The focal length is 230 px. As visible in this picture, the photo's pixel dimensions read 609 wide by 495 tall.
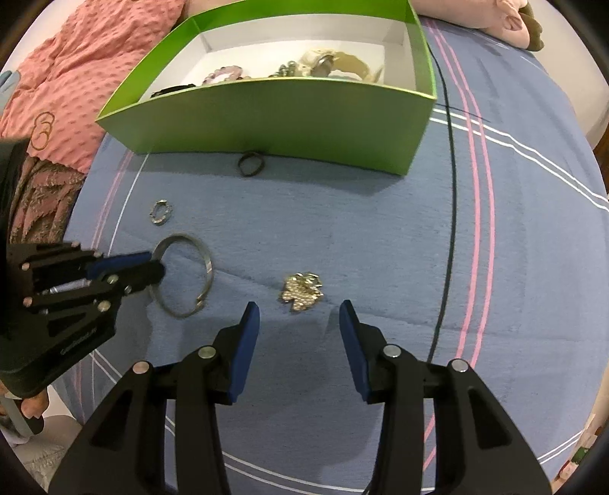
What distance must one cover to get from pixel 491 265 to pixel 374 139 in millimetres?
117

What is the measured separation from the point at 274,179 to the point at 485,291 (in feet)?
0.556

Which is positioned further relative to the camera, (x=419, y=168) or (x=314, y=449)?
(x=419, y=168)

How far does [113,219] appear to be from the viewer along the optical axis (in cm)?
18.9

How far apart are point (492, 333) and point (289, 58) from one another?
1.035 ft

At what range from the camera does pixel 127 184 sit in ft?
0.644

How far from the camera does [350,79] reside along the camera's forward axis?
0.576ft

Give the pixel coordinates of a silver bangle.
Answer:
[207, 266]

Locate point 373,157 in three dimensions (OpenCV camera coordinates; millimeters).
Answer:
(46, -58, 137)

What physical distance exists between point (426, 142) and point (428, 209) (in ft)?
0.193

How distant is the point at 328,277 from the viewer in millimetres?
141

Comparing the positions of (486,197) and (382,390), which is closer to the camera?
(382,390)

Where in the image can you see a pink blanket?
(68, 77)

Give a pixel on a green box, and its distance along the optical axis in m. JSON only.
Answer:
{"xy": [286, 118], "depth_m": 0.122}

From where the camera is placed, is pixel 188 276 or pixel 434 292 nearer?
pixel 434 292

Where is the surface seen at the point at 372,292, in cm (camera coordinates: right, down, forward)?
(4.3, 2.7, 13.5)

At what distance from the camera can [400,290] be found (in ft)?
0.433

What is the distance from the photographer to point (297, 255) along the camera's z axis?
0.484ft

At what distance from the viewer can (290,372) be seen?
0.131 m

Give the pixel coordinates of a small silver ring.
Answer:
(161, 212)

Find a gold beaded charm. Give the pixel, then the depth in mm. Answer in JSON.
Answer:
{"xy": [303, 291], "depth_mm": 137}

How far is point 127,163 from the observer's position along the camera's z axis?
8.11 inches

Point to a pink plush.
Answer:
(495, 15)
